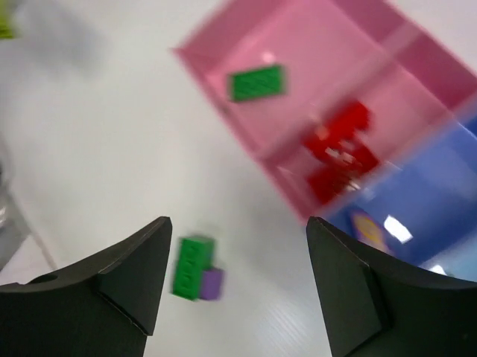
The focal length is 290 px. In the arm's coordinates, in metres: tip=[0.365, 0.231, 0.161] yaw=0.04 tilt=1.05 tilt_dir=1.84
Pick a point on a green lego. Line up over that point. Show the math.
Green lego: at (261, 82)
Spot straight below the gripper: (299, 225)
Offset right in the image ≈ -0.033 m
Offset up in the image ≈ 0.157 m
Image right, in the arm's axes = (cos(yaw), sin(yaw)) = (cos(0.04), sin(0.04)) = (0.999, 0.040)
Image up, in the arm's axes = (-sin(yaw), cos(yaw)) = (-0.040, 0.999)
Move = offset right × image right + offset up × image up = -0.033 × (0.999, 0.040) + 0.157 × (-0.040, 0.999) = (-0.039, 0.156) m
Target = tip + move = (0.365, 0.231) + (-0.039, 0.156) = (0.326, 0.387) m
Length of the move = √((-0.039)² + 0.156²) = 0.161 m
Lined up to begin with (within 0.02 m)? 0.161 ≥ 0.02, so no
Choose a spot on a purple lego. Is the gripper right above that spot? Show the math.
Purple lego: at (212, 278)
Spot straight below the gripper: (299, 225)
Offset right in the image ≈ -0.095 m
Offset up in the image ≈ -0.057 m
Image right, in the arm's axes = (cos(yaw), sin(yaw)) = (cos(0.04), sin(0.04)) = (0.999, 0.040)
Image up, in the arm's axes = (-sin(yaw), cos(yaw)) = (-0.040, 0.999)
Move = offset right × image right + offset up × image up = -0.095 × (0.999, 0.040) + (-0.057) × (-0.040, 0.999) = (-0.093, -0.061) m
Target = tip + move = (0.365, 0.231) + (-0.093, -0.061) = (0.272, 0.170) m
Length of the move = √((-0.093)² + (-0.061)²) = 0.111 m
Lined up (within 0.02 m)? 0.111 ≥ 0.02, so no
